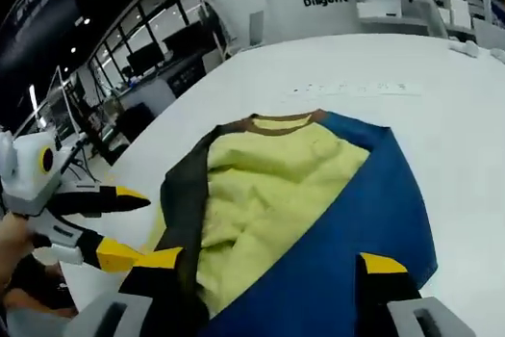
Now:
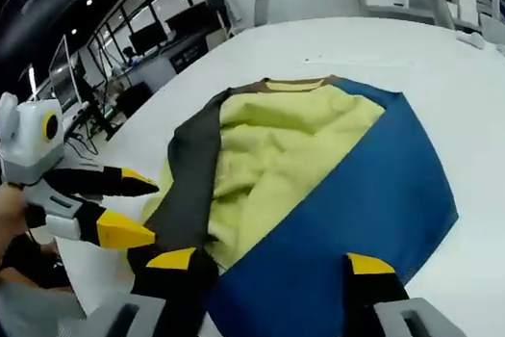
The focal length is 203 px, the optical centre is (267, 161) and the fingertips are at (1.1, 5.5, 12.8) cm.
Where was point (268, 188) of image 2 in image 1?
[250, 243]
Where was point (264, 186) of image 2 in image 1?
[246, 240]
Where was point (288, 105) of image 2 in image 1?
[271, 151]
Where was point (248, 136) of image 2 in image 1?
[234, 184]
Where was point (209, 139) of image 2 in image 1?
[197, 184]
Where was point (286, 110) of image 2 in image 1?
[270, 156]
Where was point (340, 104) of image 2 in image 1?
[324, 150]
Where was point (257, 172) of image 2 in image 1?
[240, 225]
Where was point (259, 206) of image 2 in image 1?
[242, 261]
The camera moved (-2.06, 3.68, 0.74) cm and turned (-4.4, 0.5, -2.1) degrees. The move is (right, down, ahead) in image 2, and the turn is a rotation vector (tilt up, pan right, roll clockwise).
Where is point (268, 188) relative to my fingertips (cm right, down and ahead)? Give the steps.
Match in image 1: (250, 243)
Lens distortion: too large to triangulate
Depth: about 14.6 cm
Right of the camera = (x - centre x) * depth / focal length = (268 - 267) * 14.6 / 203 = 0.1 cm
Down from the camera = (y - centre y) * depth / focal length = (188 - 161) * 14.6 / 203 = 1.9 cm
From the fingertips = (right, down, depth) - fingertips = (0.1, 1.9, 14.6) - (1.1, 5.5, 12.8) = (-1.0, -3.6, 1.8) cm
Is that point where the fingertips would close? no
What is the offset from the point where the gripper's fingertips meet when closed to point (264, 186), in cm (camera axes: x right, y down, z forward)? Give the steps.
Match in image 1: (246, 240)
Lens distortion: too large to triangulate
Depth: about 14.9 cm
Right of the camera = (x - centre x) * depth / focal length = (264 - 267) * 14.9 / 203 = -0.2 cm
Down from the camera = (y - centre y) * depth / focal length = (186 - 161) * 14.9 / 203 = 1.8 cm
From the fingertips = (right, down, depth) - fingertips = (-0.2, 1.8, 14.9) - (1.1, 5.5, 12.8) = (-1.3, -3.7, 2.1) cm
Is that point where the fingertips would close? no
